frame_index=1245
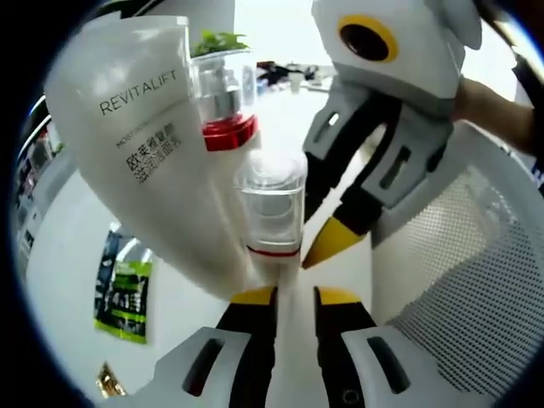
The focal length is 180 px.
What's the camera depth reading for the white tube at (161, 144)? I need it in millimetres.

The depth is 41 mm.

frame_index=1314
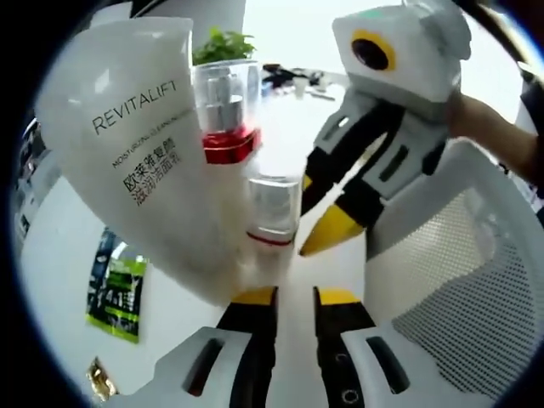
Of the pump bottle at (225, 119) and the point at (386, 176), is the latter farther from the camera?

Yep

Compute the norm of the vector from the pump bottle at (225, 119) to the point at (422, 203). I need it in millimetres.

About 194 mm.

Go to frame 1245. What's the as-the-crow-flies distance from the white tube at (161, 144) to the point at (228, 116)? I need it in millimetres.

Roughly 44 mm.

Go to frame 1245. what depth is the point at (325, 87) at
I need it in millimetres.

796 mm from the camera.

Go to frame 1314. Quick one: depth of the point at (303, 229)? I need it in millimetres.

205 mm.

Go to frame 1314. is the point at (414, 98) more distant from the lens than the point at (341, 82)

Nope

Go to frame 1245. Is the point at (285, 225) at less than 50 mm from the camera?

Nope

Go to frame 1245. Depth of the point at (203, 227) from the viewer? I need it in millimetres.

Roughly 68 mm from the viewpoint.

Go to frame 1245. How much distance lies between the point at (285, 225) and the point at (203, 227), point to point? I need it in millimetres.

Best guess: 34 mm.

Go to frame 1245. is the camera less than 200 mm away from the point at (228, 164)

Yep

